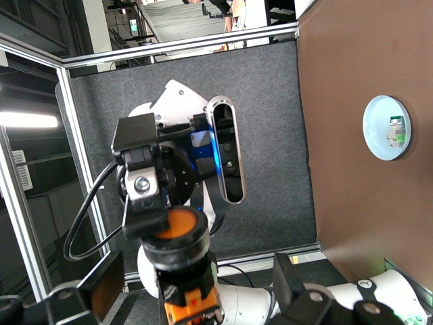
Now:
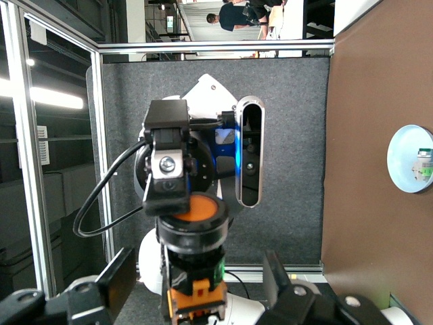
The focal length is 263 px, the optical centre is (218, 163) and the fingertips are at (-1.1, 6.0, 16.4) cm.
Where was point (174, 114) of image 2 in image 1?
[141, 132]
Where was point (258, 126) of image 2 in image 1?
[230, 125]
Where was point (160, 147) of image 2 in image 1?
[133, 168]
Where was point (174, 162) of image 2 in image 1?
[148, 181]
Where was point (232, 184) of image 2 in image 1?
[216, 183]
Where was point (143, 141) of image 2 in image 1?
[115, 162]
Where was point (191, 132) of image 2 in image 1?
[165, 143]
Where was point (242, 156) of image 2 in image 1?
[220, 156]
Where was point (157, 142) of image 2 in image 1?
[129, 163]
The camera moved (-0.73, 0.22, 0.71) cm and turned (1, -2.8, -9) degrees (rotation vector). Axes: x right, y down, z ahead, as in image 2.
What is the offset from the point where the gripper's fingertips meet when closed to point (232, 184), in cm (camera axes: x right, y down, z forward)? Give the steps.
Same point in image 1: (216, 183)
Lens distortion: small
Corrected for the turn = (216, 183) rotated by (-1, 2.8, 9) degrees = (225, 188)
Disparity in x = 225 − 232 = -7 px, too small to triangulate
Depth by eye ≈ 27.0 cm
Right of the camera = (x − centre x) × depth / focal length = (232 − 218) × 27.0 / 263 = 1.4 cm
Down from the camera = (y − centre y) × depth / focal length = (184 − 163) × 27.0 / 263 = 2.2 cm
Offset = (right, down, depth) − fingertips = (1.4, 2.2, 27.0) − (-1.1, 6.0, 16.4) = (2.5, -3.8, 10.6) cm
If I closed now, would that point be between the fingertips? no
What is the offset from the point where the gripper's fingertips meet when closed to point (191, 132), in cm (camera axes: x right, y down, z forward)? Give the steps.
Same point in image 1: (165, 143)
Lens distortion: small
Corrected for the turn = (165, 143) rotated by (-1, 2.8, 9) degrees = (182, 141)
Disparity in x = 182 − 191 = -9 px, too small to triangulate
Depth by eye ≈ 24.5 cm
Right of the camera = (x − centre x) × depth / focal length = (191 − 218) × 24.5 / 263 = -2.5 cm
Down from the camera = (y − centre y) × depth / focal length = (132 − 163) × 24.5 / 263 = -2.9 cm
Offset = (right, down, depth) − fingertips = (-2.5, -2.9, 24.5) − (-1.1, 6.0, 16.4) = (-1.4, -8.9, 8.1) cm
If I closed now, would that point be between the fingertips? no
